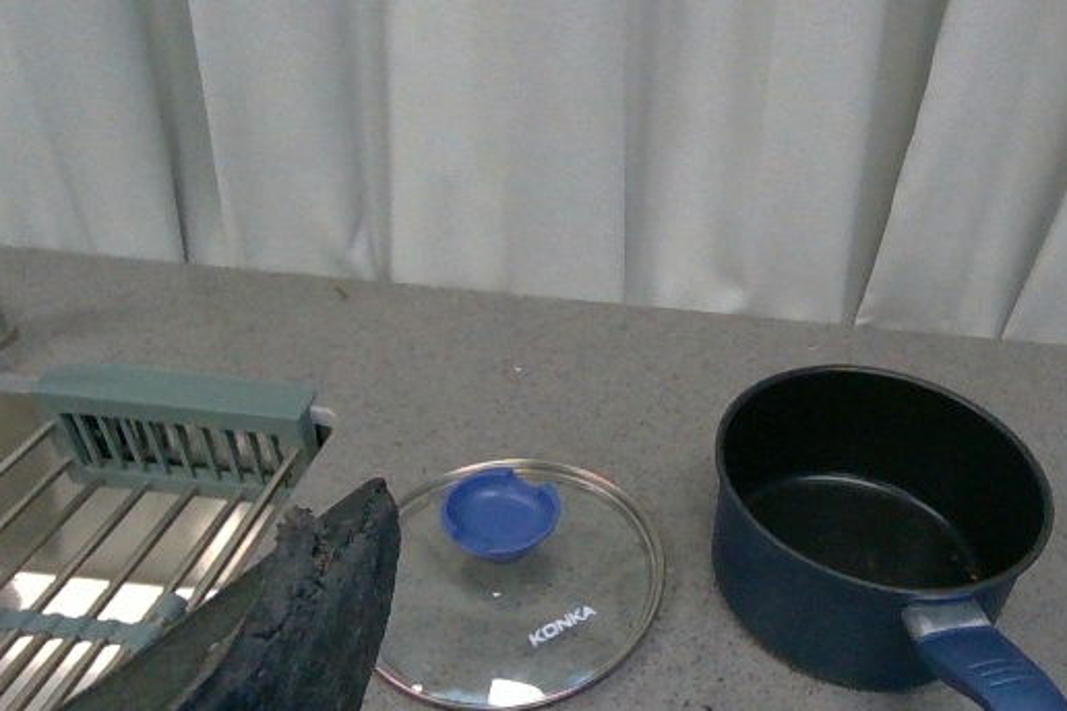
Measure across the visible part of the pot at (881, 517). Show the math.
Physical size ≈ 13.7 cm
Opposite edges: (901, 690), (1040, 470)
Size in the image = √((1040 − 901)² + (690 − 470)²) = 260 px
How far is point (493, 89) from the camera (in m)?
0.622
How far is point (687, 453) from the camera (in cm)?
55.4
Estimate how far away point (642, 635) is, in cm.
42.3
